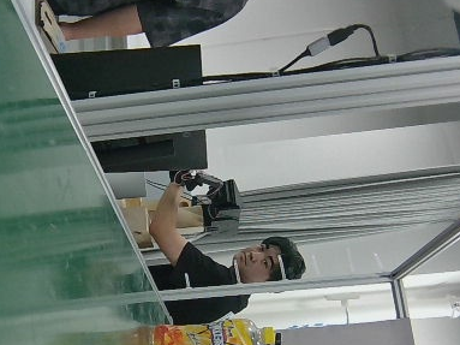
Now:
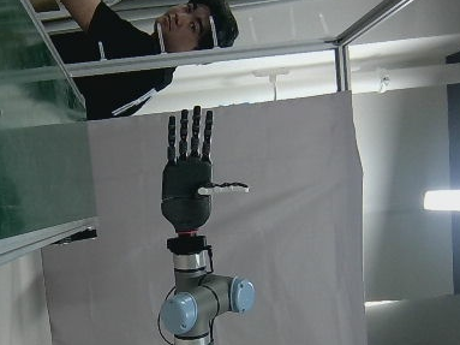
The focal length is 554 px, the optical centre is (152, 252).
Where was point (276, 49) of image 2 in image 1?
[338, 281]
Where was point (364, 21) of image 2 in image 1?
[415, 258]
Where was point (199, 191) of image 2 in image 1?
out of view
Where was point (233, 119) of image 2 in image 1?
[301, 340]
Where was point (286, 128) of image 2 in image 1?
out of view
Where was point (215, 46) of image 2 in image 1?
[284, 278]
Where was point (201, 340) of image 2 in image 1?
out of view
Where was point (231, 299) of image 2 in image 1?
out of view
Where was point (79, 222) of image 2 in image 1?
out of view
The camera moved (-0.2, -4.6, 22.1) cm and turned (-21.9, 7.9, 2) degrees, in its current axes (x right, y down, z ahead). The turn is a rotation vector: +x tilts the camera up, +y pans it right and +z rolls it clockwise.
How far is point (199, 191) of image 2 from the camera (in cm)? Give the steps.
Match in image 1: out of view, so can't triangulate
Estimated depth ≈ 121.0 cm
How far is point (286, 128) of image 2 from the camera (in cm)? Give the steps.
Match in image 1: out of view, so can't triangulate
Estimated depth ≈ 159.0 cm
